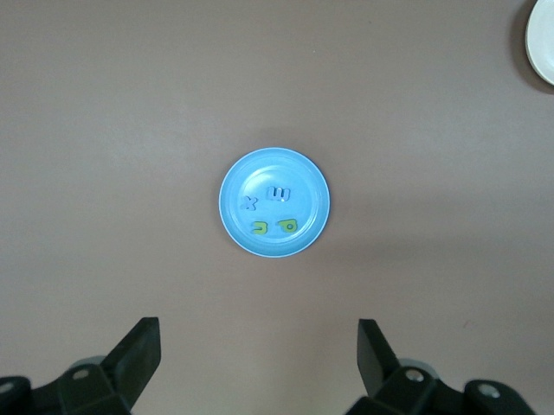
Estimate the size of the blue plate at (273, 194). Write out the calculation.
Physical size ≈ 19.9 cm
Edge pixels: (219, 202), (329, 202)
Apparent size = 329 - 219 = 110 px
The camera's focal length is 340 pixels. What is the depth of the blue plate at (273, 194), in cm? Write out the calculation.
Distance = focal length * physical size / apparent size = 340 * 19.9 / 110 = 61.5 cm
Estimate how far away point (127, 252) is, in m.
0.639
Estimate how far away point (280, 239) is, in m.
0.630
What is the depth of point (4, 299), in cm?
64.7
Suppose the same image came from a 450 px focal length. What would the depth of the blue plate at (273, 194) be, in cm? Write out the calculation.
Distance = focal length * physical size / apparent size = 450 * 19.9 / 110 = 81.4 cm
